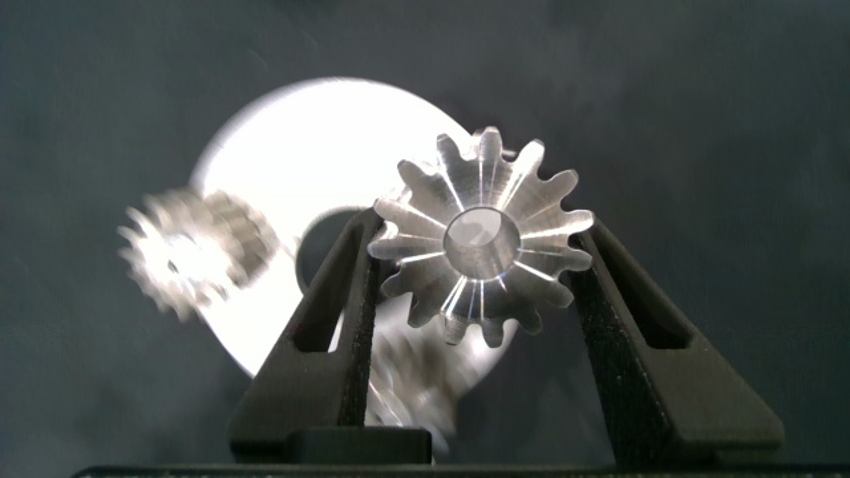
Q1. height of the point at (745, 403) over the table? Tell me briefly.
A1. Its height is 11.4 cm.

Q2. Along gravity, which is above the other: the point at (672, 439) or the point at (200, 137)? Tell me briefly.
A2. It's the point at (672, 439).

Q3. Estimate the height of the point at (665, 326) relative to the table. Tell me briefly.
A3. It's 9.7 cm up.

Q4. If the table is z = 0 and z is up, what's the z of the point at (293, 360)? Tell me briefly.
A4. Its height is 11.0 cm.

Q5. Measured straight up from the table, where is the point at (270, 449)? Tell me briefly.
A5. It's 12.3 cm up.

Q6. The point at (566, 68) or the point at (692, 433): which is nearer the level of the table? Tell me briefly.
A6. It's the point at (566, 68).

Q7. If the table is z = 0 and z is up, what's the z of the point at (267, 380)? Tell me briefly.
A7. Its height is 11.4 cm.

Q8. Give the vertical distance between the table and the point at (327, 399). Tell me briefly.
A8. Its height is 11.6 cm.

